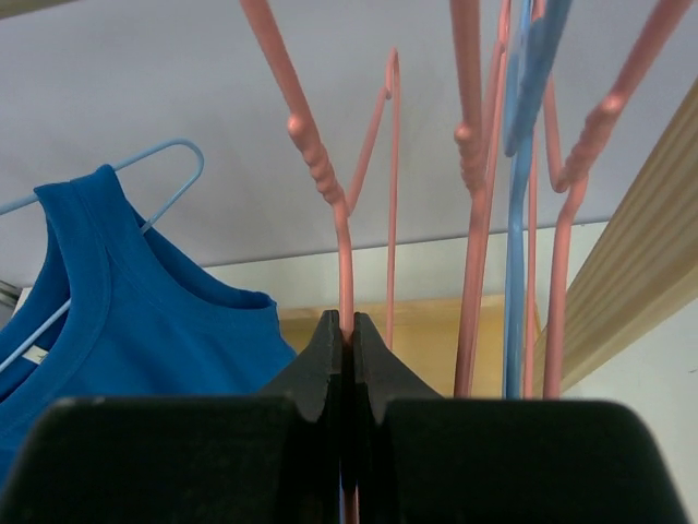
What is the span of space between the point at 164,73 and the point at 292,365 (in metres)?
0.394

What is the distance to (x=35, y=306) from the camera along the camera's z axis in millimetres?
281

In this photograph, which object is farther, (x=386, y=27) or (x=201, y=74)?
(x=201, y=74)

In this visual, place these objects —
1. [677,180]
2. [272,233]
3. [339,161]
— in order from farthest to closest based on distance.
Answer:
[272,233], [339,161], [677,180]

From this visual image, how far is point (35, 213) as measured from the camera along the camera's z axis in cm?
58.9

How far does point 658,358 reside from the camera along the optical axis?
0.518 m

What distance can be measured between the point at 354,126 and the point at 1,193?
1.554ft

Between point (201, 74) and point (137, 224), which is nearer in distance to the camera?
point (137, 224)

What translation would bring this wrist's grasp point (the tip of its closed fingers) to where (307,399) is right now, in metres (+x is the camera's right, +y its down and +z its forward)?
(-0.007, 0.005, -0.072)

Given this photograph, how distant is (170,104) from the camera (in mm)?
425

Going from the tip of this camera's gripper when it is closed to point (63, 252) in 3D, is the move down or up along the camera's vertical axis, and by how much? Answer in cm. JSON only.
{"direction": "up", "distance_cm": 2.8}

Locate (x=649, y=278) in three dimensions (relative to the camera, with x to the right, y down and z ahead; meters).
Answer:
(0.118, 0.005, 0.168)

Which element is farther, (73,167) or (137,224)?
(73,167)

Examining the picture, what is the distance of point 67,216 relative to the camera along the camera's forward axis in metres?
0.248

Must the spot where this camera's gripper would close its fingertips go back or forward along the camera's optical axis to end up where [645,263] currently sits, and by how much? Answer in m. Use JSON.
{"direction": "forward", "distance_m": 0.020}

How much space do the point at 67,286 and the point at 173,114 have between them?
0.753 feet

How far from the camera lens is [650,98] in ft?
1.398

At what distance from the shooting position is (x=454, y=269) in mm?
633

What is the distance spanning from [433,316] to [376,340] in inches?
18.57

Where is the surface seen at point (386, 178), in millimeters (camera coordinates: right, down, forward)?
(41, -109, 531)

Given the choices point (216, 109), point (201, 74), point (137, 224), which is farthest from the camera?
point (216, 109)

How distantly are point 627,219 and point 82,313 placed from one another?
0.321 metres

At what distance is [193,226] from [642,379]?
628 mm

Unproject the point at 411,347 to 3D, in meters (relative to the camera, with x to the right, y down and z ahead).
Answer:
(0.080, 0.111, 0.585)

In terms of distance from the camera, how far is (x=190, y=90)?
16.14 inches

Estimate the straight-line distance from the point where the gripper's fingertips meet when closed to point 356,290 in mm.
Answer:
503

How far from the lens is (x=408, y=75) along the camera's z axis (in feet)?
1.310
